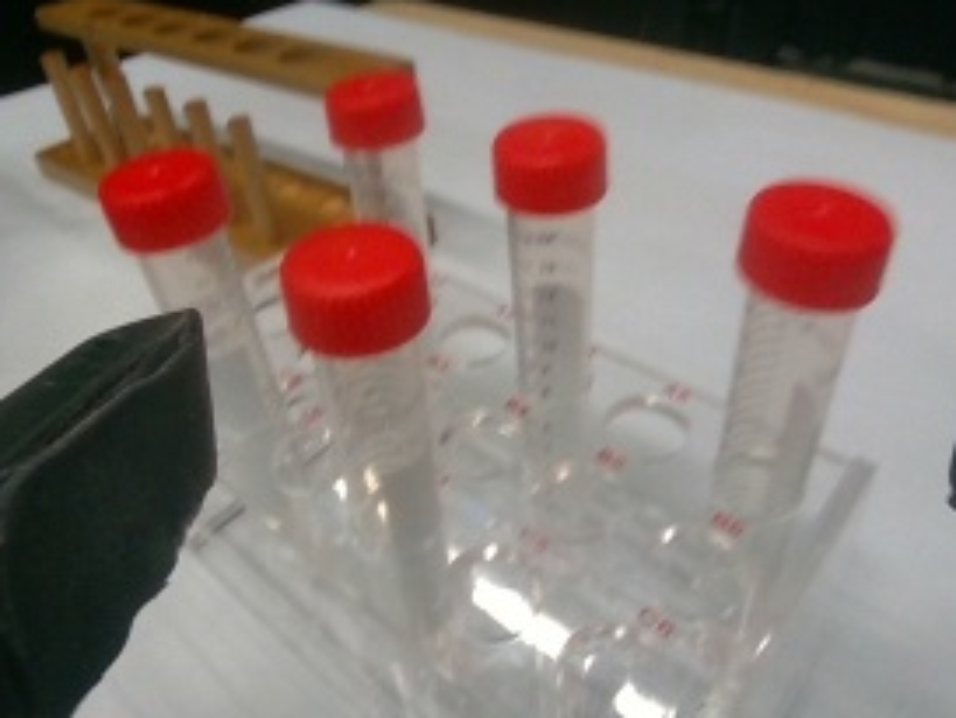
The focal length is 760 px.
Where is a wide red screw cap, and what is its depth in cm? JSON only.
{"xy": [372, 99], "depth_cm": 15.7}
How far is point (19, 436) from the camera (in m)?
0.06
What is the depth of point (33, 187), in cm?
42.4
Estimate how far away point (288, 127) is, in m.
0.48
